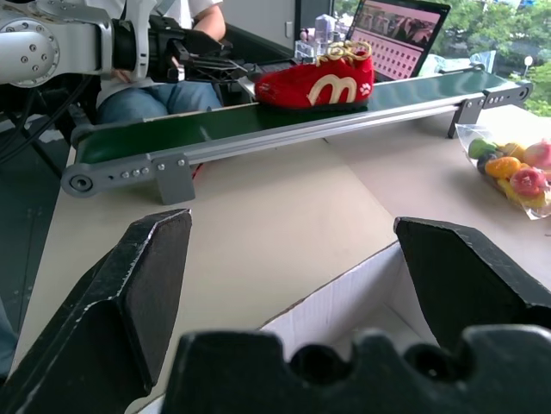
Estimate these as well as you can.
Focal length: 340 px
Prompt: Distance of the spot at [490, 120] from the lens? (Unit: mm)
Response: 589 millimetres

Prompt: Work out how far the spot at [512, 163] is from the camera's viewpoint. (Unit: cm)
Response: 41.7 centimetres

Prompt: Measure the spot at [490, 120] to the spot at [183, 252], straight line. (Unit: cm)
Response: 65.8 centimetres

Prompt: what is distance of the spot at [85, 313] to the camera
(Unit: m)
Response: 0.055 metres

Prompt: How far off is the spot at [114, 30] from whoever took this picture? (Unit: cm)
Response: 36.1 centimetres

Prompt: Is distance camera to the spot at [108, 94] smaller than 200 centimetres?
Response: yep

